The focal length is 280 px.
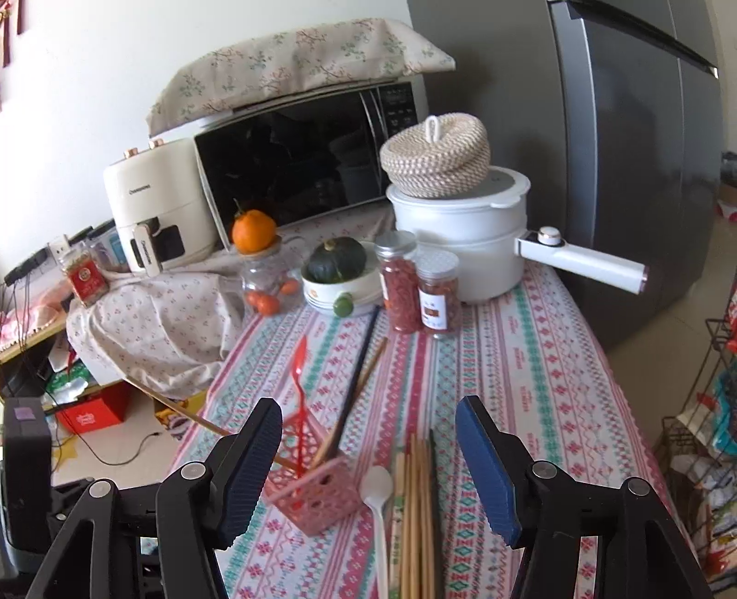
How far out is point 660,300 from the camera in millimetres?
763

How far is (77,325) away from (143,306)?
0.217m

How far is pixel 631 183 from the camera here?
49.7 centimetres

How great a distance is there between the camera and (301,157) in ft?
2.033

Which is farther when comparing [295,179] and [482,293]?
[295,179]

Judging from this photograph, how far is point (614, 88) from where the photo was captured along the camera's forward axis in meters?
0.383

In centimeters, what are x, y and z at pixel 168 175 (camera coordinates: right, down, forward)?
(-43.8, -29.2, 60.4)

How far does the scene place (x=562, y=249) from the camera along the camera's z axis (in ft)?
1.446

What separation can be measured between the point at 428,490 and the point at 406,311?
0.266 metres

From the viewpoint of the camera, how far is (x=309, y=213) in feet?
2.262

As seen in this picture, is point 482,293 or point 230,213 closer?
point 482,293

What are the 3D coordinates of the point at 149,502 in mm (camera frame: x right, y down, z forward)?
(-56, 49, 62)

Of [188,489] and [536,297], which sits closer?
[188,489]

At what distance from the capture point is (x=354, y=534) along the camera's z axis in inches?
11.08

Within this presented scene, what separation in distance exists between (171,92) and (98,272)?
1.611ft

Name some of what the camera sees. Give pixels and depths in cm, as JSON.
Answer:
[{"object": "loose chopsticks", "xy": [417, 516], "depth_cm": 28.3}, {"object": "white spoon", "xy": [378, 498], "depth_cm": 30.3}, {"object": "basket", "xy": [313, 493], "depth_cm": 25.7}]

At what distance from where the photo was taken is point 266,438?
0.097 metres

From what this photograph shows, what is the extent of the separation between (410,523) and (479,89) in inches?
32.91
